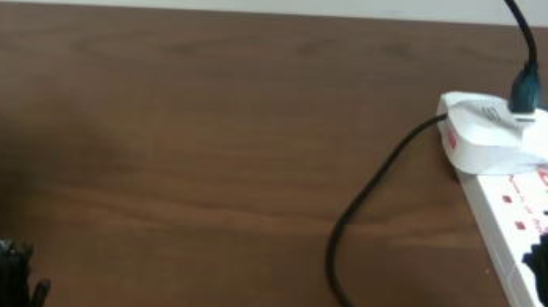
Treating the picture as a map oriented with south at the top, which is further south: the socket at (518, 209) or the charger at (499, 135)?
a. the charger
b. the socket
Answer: a.
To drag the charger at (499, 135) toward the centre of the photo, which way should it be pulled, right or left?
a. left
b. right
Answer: a.
